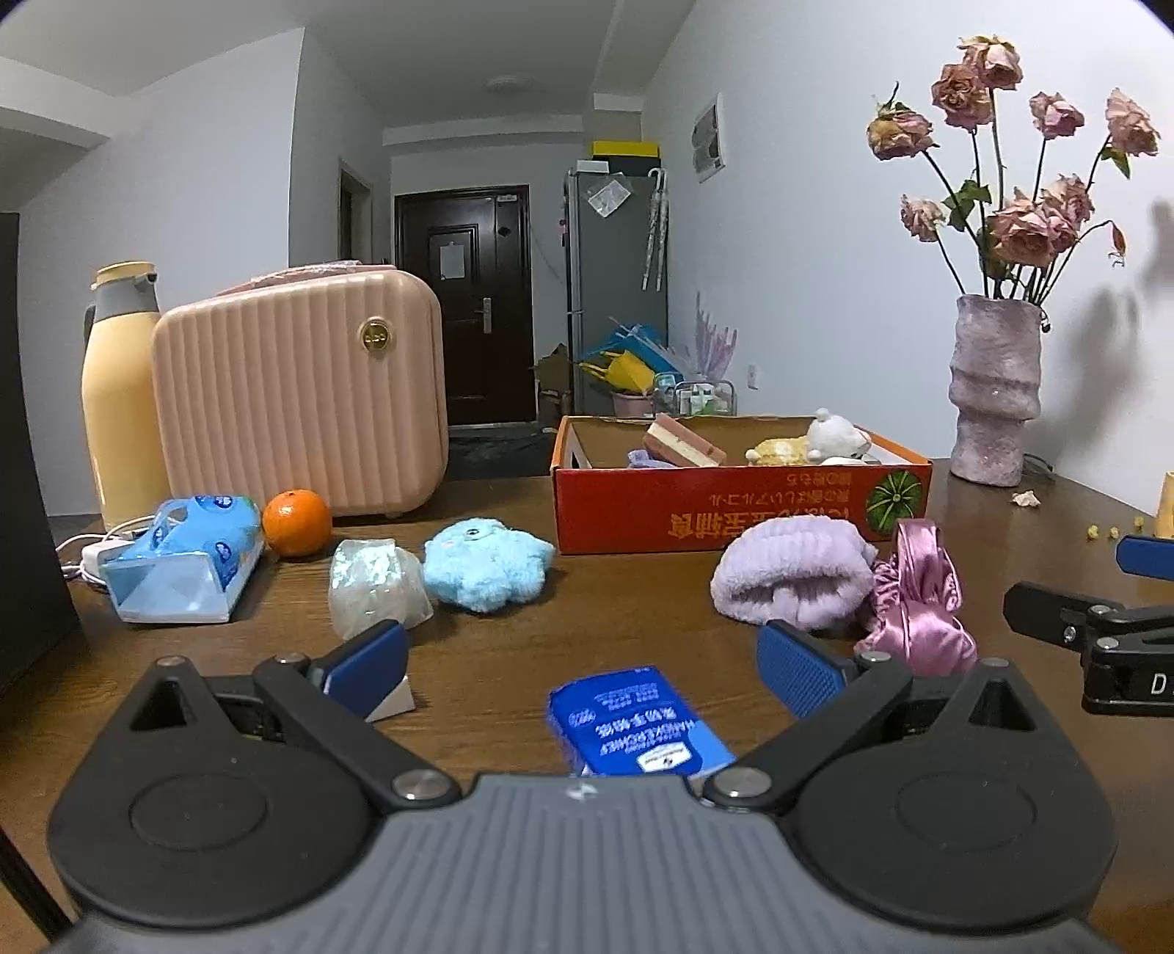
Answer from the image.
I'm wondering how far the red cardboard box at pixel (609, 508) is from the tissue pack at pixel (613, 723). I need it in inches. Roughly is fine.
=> 9 inches
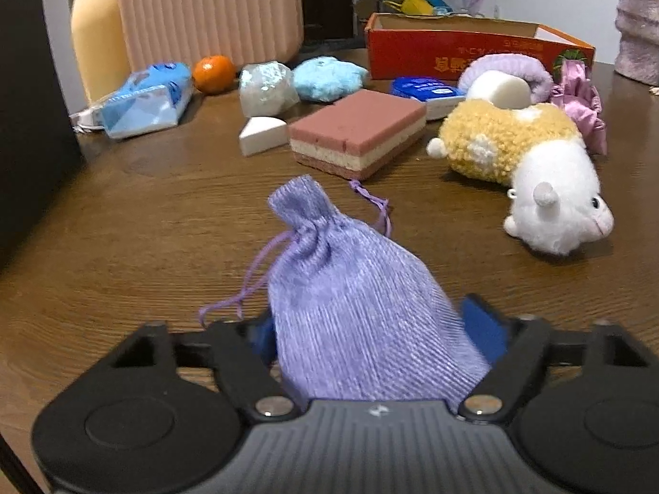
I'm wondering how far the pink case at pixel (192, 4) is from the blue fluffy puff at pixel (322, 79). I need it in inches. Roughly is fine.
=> 11 inches
